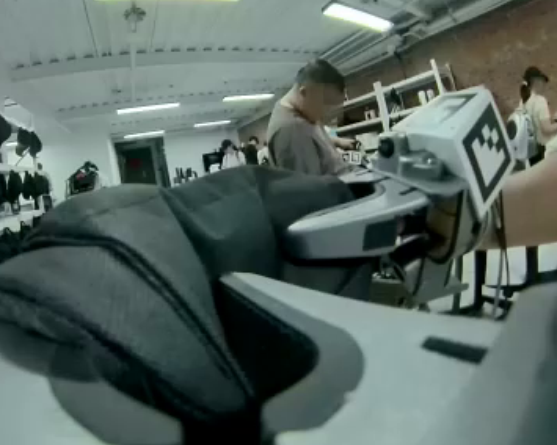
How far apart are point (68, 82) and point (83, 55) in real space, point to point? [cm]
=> ~86 centimeters.
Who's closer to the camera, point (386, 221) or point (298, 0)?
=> Point (386, 221).
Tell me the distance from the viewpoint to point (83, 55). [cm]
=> ~178 centimeters.
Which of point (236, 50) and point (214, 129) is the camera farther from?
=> Point (214, 129).
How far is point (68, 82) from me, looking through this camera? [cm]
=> ~219 centimeters.
